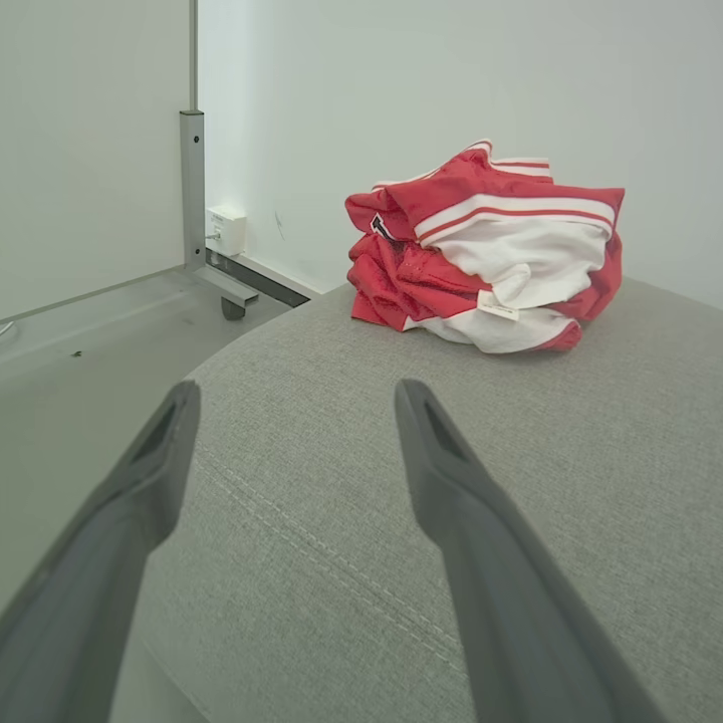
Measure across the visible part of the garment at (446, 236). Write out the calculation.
Physical size ≈ 20.8 cm
Endpoints: (348, 212), (620, 280)
Size in the image = √((620 − 348)² + (280 − 212)²) = 280 px
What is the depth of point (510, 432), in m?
0.272
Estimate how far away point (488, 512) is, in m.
0.072
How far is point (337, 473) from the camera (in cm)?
25.7
